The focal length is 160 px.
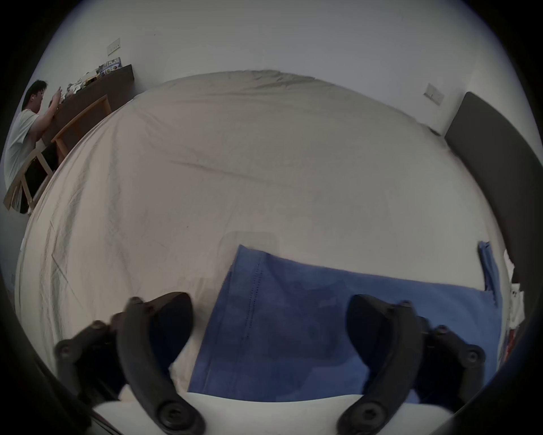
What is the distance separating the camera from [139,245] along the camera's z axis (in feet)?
0.367

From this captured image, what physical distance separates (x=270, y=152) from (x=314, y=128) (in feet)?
0.389

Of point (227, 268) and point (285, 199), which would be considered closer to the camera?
point (227, 268)

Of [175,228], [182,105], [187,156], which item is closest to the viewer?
[175,228]

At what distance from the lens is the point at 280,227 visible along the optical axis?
134 mm

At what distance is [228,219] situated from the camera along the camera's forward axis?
5.31 inches

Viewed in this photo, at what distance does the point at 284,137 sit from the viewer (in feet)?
0.710

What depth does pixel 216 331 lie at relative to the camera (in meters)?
0.084

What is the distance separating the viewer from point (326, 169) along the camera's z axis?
18.4 centimetres

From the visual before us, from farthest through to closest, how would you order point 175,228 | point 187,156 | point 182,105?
point 182,105 > point 187,156 > point 175,228

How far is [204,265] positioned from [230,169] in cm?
10.7

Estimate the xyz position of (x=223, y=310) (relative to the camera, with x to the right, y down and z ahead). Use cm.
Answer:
(-3.2, 6.1, 9.3)

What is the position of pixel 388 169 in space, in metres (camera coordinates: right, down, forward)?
(0.186, -0.078, 0.206)

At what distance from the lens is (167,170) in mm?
165

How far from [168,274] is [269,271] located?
0.078m

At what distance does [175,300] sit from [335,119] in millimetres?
384

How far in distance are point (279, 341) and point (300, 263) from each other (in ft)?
0.193

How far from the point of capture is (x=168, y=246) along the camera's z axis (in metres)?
0.116

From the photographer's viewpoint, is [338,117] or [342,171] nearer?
[342,171]

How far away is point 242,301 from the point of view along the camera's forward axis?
0.320 feet

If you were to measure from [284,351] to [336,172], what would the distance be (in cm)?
18.9

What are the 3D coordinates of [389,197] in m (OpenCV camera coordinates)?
(0.151, -0.027, 0.170)
